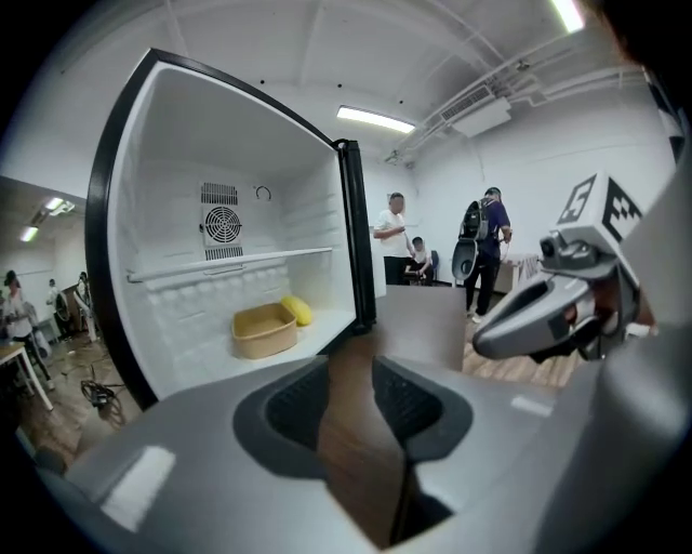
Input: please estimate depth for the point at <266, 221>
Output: 417 mm
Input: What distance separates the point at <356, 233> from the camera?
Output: 379 mm
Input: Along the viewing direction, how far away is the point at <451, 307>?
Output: 500 mm
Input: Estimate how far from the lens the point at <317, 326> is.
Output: 364 mm
